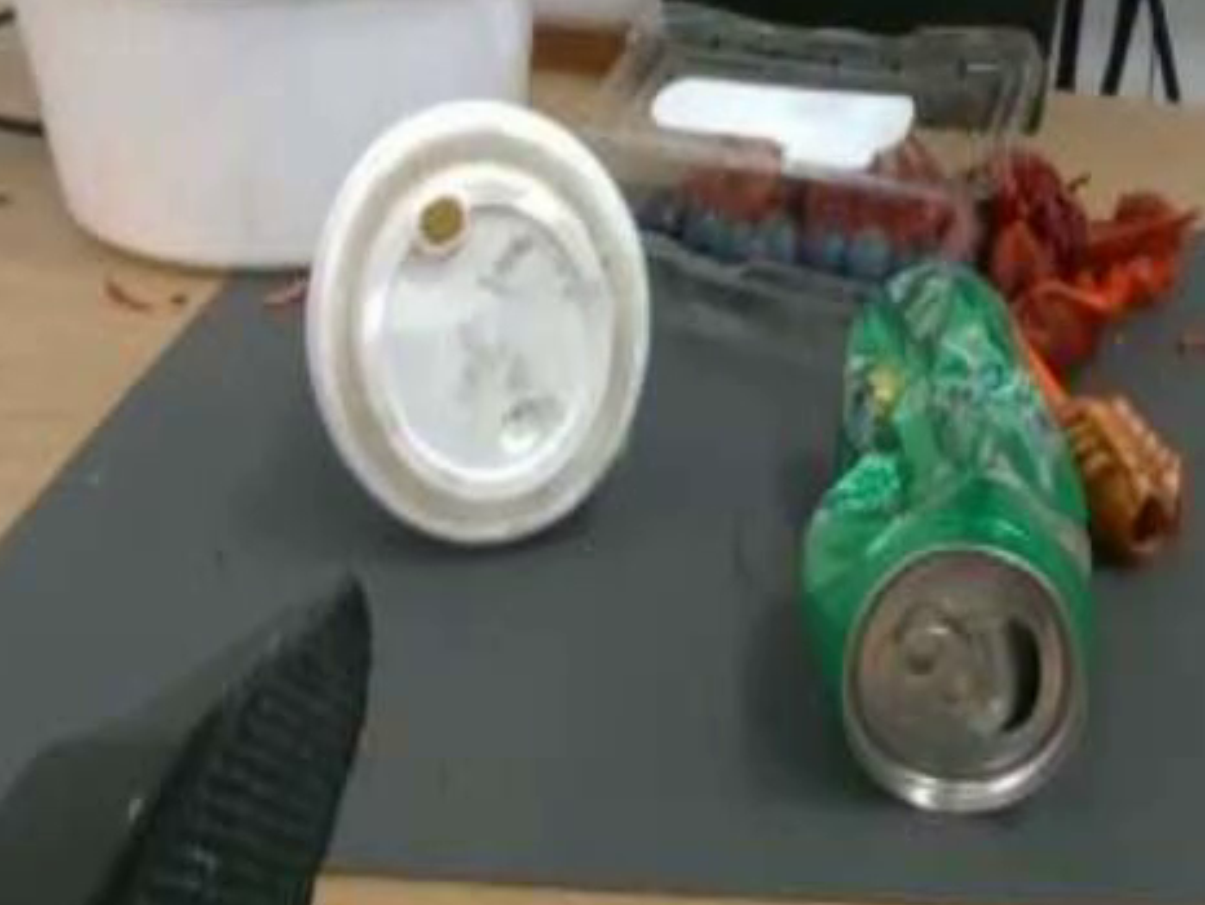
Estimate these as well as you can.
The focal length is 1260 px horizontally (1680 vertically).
The physical width of the white lid @ (474, 296) comes out to 89 millimeters.
Looking at the can @ (950, 546) and the white lid @ (474, 296), the camera sits closer to the can.
